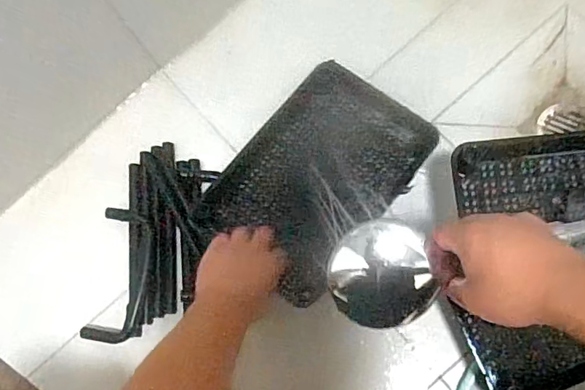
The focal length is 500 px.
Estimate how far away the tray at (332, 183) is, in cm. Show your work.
Endpoints: (426, 120), (280, 295)
Real size ≈ 32.4 cm
Size in pixels = √((426 − 280)² + (295 − 120)²) = 228 px
Depth = focal length × real size ÷ size in pixels = 500 × 32.4 ÷ 228 = 71.1 cm
